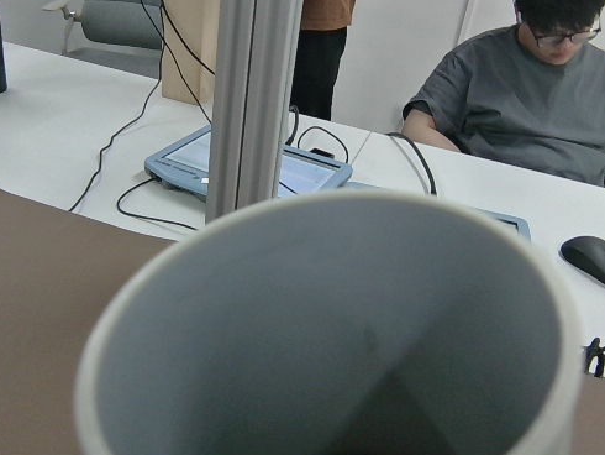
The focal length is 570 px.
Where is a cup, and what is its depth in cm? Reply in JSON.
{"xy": [383, 328], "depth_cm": 13.6}
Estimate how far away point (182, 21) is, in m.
1.187
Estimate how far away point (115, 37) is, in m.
2.471
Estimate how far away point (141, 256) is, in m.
0.596
